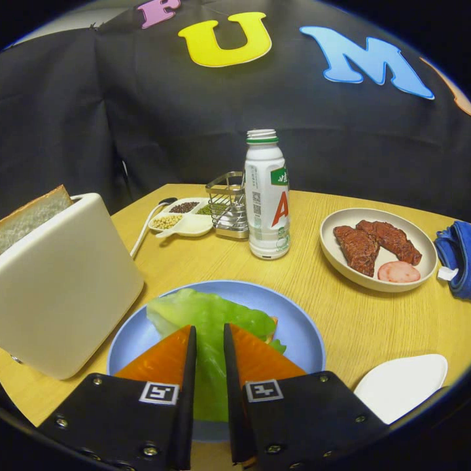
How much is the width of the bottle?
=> 5.7 centimetres
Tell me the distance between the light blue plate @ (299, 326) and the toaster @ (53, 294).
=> 23.7 centimetres
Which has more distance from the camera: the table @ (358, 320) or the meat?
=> the meat
